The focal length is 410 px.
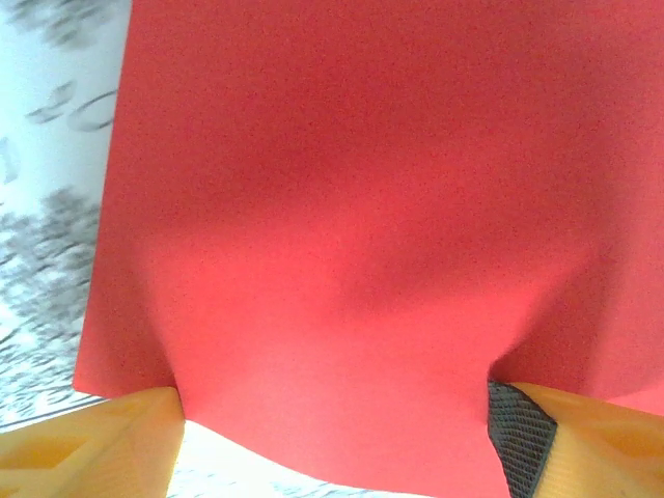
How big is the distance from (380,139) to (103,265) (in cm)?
5.8

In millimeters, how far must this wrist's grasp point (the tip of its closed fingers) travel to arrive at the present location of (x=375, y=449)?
16

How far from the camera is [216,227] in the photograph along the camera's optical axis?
0.248ft

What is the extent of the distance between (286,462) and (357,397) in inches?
1.06

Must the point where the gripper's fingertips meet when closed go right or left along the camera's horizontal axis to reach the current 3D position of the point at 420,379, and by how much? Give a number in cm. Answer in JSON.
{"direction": "right", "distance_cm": 1.8}

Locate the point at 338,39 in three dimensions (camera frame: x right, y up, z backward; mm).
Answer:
(1, 33, -63)

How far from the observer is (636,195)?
7.3 centimetres

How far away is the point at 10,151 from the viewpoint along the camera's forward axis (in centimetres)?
7.1

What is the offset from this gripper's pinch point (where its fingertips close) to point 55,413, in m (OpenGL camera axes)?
(-0.067, -0.003, -0.001)

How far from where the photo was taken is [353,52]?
64 mm

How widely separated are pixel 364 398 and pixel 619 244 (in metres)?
0.061

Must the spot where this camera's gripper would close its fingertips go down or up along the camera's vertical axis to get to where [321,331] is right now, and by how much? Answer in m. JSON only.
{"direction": "up", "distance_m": 0.018}

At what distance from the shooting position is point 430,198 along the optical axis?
73 mm

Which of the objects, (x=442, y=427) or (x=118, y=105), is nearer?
(x=118, y=105)

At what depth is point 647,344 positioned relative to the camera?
0.279 feet

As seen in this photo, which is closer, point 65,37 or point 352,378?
point 65,37

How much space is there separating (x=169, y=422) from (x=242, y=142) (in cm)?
6.1

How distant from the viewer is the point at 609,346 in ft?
0.278

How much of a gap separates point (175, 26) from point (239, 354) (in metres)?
0.062

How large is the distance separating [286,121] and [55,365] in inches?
2.94

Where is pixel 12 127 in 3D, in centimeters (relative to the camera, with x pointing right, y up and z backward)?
(-5.6, 2.1, -7.0)

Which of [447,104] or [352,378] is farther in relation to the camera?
[352,378]

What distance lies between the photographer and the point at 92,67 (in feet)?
0.217

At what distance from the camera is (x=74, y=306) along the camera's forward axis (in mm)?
83

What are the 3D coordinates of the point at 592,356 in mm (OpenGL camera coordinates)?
(55, -23, -86)
